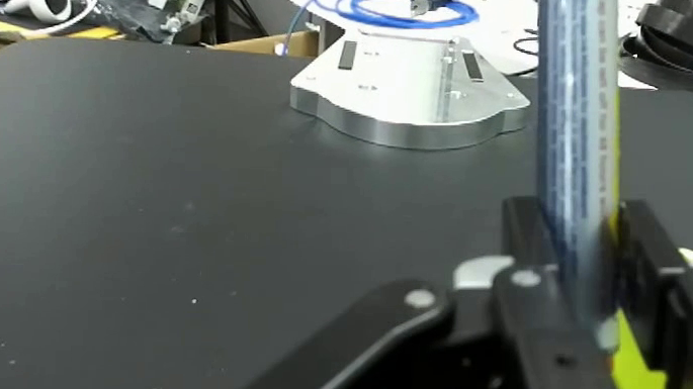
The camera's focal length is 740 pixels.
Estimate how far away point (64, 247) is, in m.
0.36
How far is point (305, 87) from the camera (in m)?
0.57
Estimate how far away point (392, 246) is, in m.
0.40
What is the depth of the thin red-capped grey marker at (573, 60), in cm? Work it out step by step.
Physical size ≈ 1.7 cm
Opposite edges: (539, 60), (618, 60)
Size in the image = 618 - 539 = 79 px
Depth = focal length * physical size / size in the image = 740 * 1.7 / 79 = 15.9 cm
